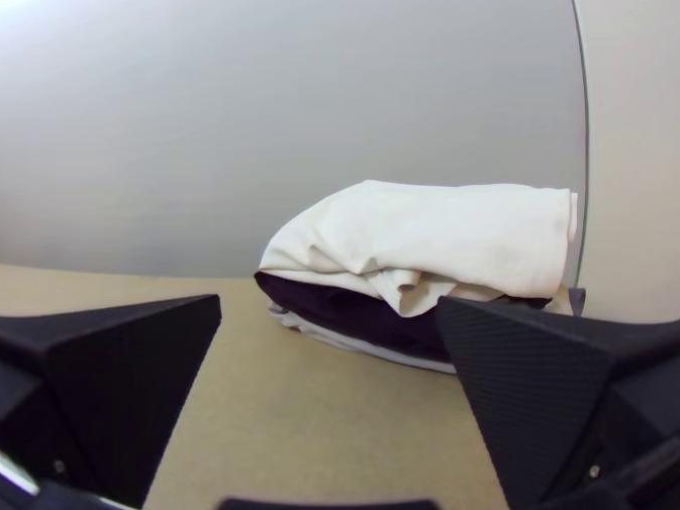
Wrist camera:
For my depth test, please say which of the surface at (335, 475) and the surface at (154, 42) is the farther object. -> the surface at (154, 42)
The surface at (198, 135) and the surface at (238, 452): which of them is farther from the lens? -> the surface at (198, 135)
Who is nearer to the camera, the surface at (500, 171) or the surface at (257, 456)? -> the surface at (257, 456)
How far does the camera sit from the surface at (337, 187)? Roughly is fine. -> around 66 centimeters
